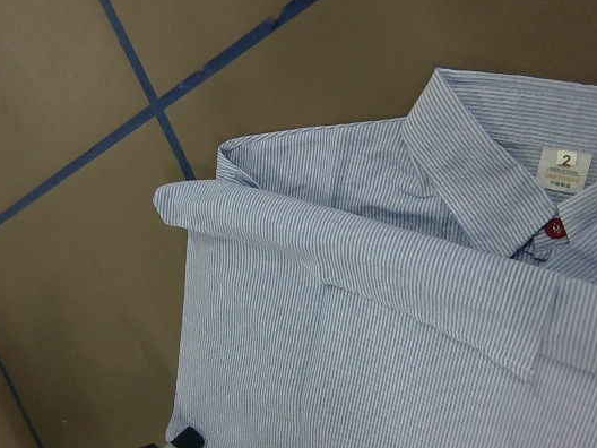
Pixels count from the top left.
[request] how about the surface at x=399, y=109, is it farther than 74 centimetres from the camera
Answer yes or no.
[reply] no
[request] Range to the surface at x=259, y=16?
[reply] 36.4 centimetres
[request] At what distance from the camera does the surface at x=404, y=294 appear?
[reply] 34.7 centimetres
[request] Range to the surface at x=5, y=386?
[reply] 65.1 centimetres
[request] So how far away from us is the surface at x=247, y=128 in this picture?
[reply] 39.2 centimetres
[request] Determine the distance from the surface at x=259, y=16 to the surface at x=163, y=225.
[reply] 19.6 centimetres
